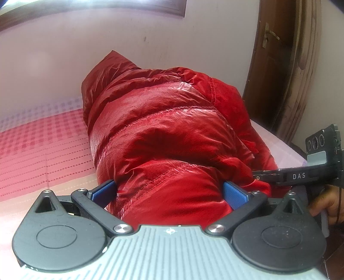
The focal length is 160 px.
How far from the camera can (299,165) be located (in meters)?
0.367

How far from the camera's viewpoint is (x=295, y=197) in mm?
74

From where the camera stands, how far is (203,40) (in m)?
0.598

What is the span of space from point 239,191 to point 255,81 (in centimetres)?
103.7

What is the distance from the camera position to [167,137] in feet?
0.505

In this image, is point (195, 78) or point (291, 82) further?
point (291, 82)

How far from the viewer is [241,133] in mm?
235

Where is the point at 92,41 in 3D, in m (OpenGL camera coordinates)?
(-0.274, 0.367, -0.424)

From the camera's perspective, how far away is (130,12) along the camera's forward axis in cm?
42.4

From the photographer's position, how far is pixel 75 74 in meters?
0.451

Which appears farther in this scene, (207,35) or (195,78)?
(207,35)

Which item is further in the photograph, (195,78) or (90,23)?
(90,23)

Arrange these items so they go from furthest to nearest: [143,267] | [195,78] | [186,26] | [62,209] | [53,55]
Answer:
1. [186,26]
2. [53,55]
3. [195,78]
4. [62,209]
5. [143,267]

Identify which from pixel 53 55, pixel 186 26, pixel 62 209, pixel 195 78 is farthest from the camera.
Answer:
pixel 186 26

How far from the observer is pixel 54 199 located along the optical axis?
0.075 meters

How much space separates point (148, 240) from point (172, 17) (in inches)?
28.03

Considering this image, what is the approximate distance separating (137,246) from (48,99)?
1.980ft

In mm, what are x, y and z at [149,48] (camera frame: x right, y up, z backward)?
(-81, 385, -543)

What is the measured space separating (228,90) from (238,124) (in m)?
0.066

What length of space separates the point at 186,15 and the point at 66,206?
2.403 feet

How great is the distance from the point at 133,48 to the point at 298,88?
135.7cm

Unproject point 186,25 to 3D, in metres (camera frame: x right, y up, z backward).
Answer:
(0.066, 0.508, -0.535)

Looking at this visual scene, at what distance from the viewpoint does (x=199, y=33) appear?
1.881 ft
